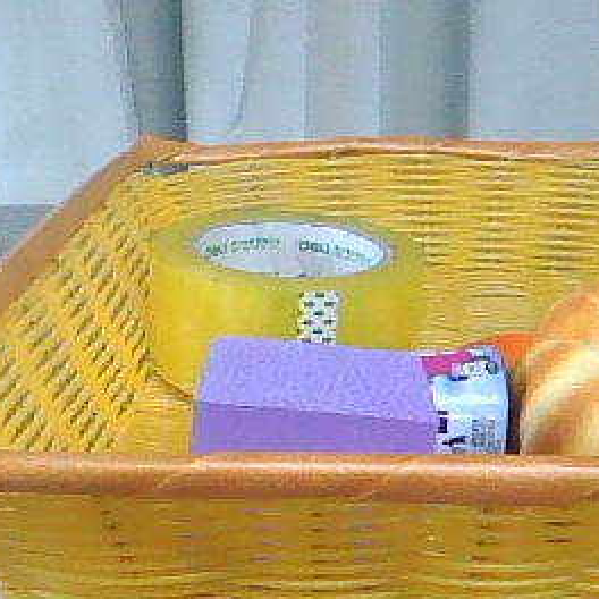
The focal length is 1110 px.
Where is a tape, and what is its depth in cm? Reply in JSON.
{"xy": [237, 273], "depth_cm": 41.1}
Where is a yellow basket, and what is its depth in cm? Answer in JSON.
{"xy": [23, 427], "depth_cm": 32.4}
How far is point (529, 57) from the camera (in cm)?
70.3
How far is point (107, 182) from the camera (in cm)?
50.8
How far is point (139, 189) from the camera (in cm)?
55.3
